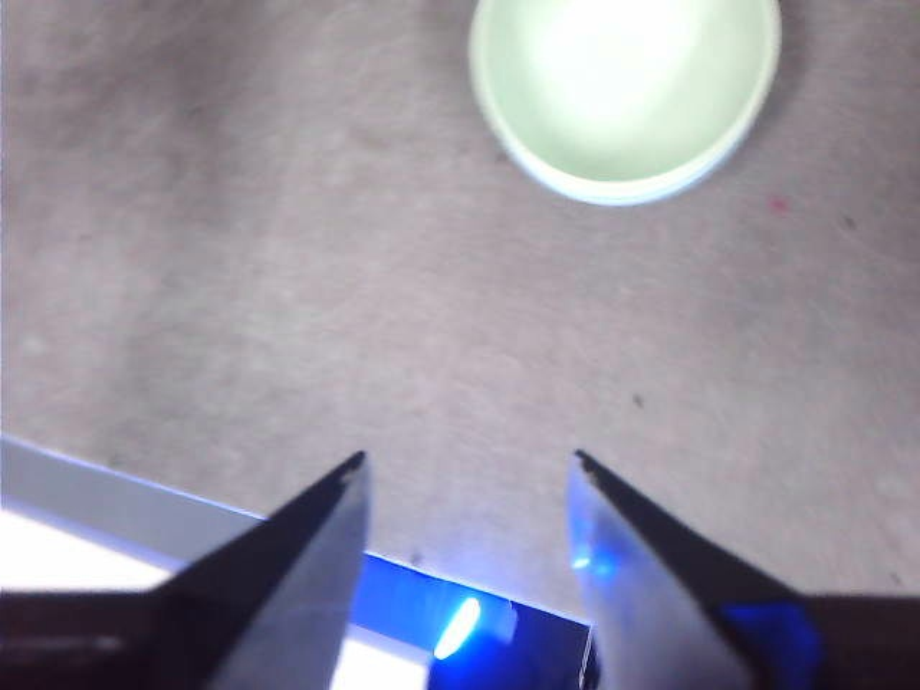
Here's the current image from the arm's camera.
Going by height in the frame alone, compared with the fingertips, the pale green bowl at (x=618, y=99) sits higher.
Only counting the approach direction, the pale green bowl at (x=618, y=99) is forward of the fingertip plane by 11 in.
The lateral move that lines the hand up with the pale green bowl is 3 in right.
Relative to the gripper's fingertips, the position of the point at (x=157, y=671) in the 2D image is lower.
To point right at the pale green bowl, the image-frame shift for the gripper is up.
